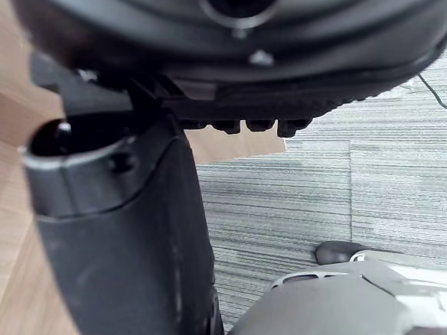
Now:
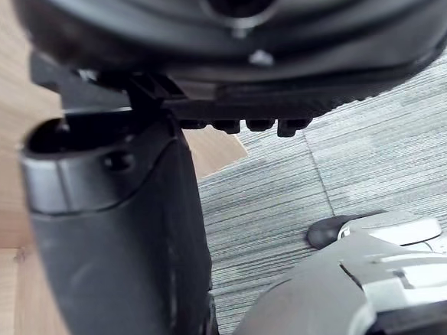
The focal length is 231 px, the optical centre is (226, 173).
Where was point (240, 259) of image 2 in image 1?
[243, 246]
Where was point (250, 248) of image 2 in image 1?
[255, 240]
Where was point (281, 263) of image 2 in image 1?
[280, 265]
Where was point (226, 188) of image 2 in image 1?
[253, 176]
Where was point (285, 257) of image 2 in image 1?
[287, 261]
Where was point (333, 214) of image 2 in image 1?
[350, 240]
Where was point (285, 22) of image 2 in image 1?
on the gripper
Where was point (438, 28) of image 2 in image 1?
on the gripper
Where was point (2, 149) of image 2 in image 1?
hidden
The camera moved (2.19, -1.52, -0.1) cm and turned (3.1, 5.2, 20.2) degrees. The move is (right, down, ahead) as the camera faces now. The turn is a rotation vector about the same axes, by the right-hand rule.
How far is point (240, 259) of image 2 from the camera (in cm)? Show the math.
Same point in image 1: (243, 246)
Lens distortion: small
Without the rotation = (243, 246) rotated by (-3.1, -5.2, -20.2) degrees = (249, 252)
Shift in x = 249 - 240 = 9 px, too small to triangulate
Depth by eye ≈ 63.7 cm
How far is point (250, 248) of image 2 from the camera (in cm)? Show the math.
Same point in image 1: (255, 240)
Lens distortion: small
Without the rotation = (255, 240) rotated by (-3.1, -5.2, -20.2) degrees = (258, 242)
Shift in x = 258 - 250 = 8 px, too small to triangulate
Depth by eye ≈ 63.4 cm
